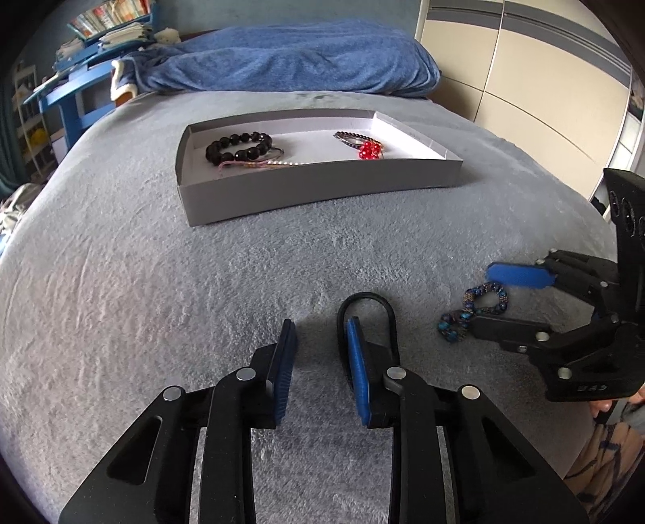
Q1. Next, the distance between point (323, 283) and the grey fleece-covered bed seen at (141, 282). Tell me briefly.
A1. Around 11.7cm.

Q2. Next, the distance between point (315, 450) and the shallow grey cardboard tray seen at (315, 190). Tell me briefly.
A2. Around 17.2cm.

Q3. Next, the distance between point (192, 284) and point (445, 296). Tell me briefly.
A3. Around 15.7cm.

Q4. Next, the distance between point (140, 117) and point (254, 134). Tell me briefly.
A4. Around 45.0cm.

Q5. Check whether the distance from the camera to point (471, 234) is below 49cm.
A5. yes

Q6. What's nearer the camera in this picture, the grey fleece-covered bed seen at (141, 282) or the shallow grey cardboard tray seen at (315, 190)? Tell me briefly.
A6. That's the grey fleece-covered bed.

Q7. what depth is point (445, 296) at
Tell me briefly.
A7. 14.6cm, roughly.

